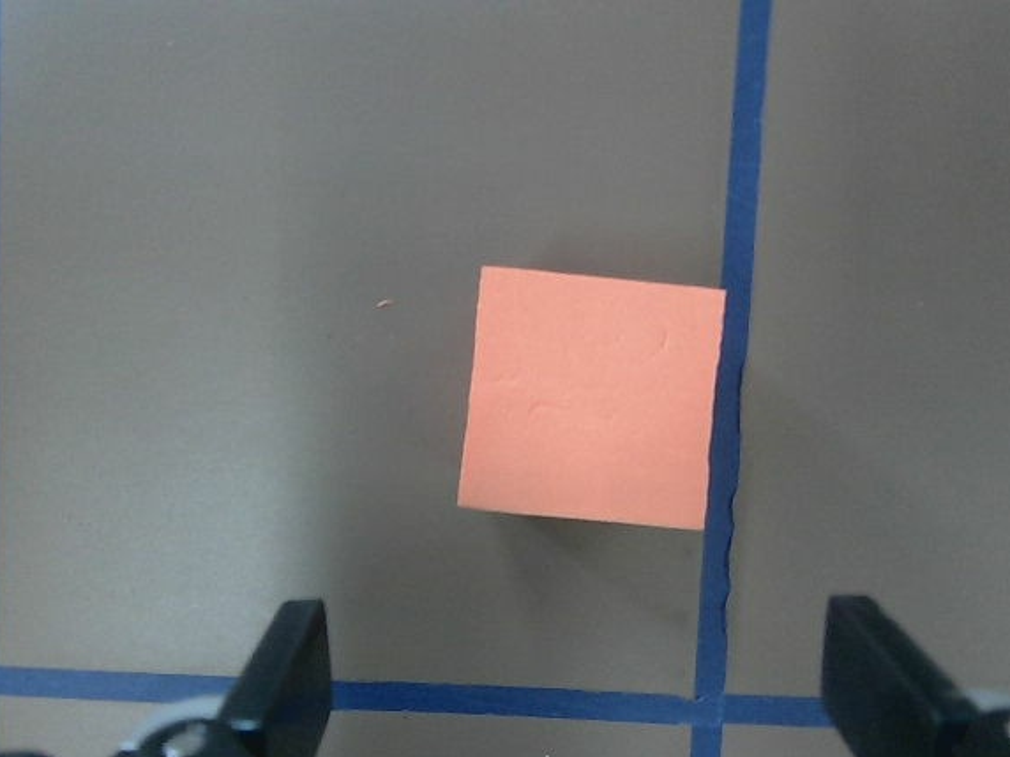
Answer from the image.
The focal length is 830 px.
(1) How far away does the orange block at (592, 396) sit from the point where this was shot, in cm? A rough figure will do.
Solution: 20 centimetres
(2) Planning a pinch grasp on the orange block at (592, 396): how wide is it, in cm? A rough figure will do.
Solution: 6 centimetres
